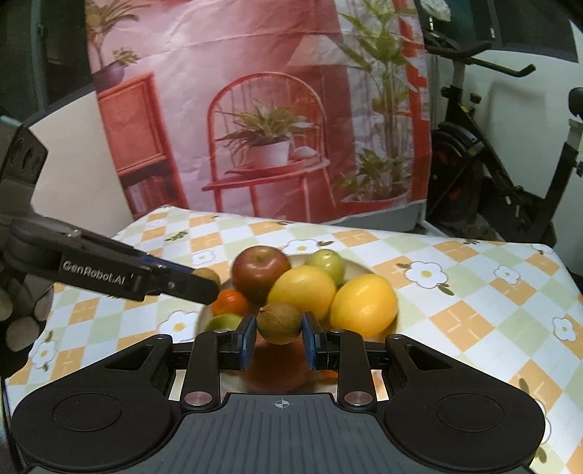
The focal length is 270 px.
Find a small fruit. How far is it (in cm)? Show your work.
Location: (304, 287)
Endpoints: (277, 279), (332, 298)
Size in pixels = sqrt((332 - 277)^2 + (298 - 279)^2) = 58 px
Real size: about 5.4 cm
Depth = focal length * real size / size in pixels = 270 * 5.4 / 58 = 25.1 cm
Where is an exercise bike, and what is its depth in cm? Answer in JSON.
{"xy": [462, 191], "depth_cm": 98.6}
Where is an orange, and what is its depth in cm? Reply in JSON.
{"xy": [231, 302], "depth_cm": 26.0}
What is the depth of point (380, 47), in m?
0.749
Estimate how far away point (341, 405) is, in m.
0.056
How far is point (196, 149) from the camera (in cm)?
80.9
